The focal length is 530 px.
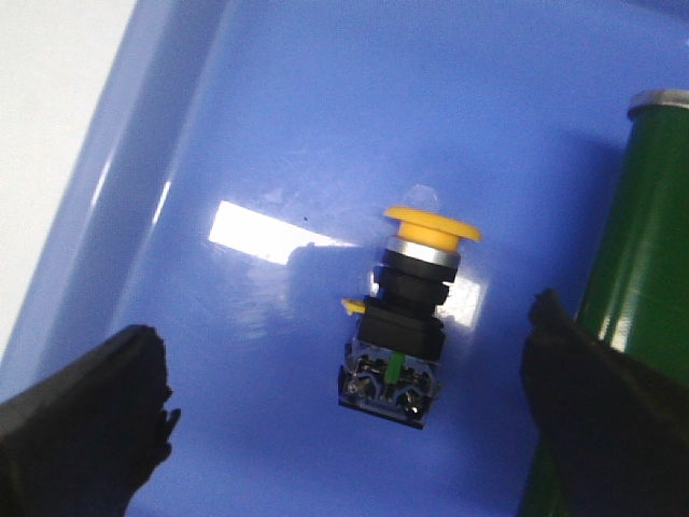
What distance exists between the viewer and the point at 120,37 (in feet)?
0.75

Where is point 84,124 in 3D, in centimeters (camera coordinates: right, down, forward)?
(-11.0, -4.7, 22.5)

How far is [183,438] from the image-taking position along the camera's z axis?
8.64 inches

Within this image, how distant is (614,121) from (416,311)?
120 millimetres

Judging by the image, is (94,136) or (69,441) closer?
(69,441)

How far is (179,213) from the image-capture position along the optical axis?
8.90 inches

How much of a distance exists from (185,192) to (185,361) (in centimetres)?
7.1

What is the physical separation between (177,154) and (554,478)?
0.18 metres

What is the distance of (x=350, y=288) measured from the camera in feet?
0.74

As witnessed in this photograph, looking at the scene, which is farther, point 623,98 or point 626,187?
point 623,98

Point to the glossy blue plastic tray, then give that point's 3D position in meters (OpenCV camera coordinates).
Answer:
(324, 120), at (-0.009, -0.050, 0.230)

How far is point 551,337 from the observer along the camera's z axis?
0.10 meters

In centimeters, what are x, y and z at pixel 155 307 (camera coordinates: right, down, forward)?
(-8.0, 3.1, 22.3)

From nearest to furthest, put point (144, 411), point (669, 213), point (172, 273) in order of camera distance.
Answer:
point (144, 411)
point (669, 213)
point (172, 273)

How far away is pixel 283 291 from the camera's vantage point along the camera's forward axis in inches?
8.86

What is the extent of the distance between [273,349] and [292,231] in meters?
0.05

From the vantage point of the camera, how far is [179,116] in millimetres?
223

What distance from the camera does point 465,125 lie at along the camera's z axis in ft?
0.75
